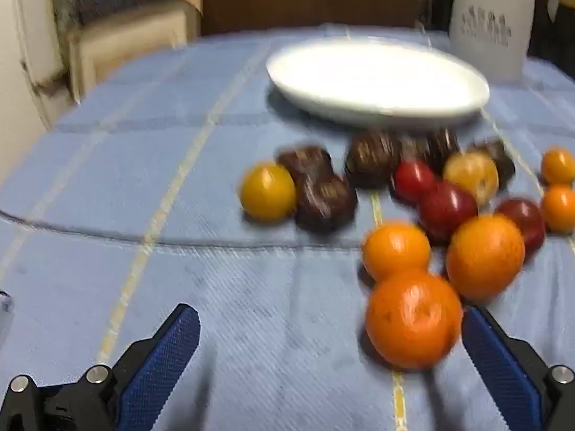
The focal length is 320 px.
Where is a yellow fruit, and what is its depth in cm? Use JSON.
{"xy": [266, 191], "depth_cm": 19.0}
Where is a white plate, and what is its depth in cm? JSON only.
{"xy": [353, 80], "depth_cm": 37.2}
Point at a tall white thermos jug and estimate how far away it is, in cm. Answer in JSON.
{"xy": [491, 17], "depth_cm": 36.3}
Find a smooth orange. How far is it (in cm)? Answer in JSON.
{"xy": [413, 311], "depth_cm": 12.8}
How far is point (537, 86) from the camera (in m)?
0.436
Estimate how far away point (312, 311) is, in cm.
16.2
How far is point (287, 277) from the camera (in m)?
0.176
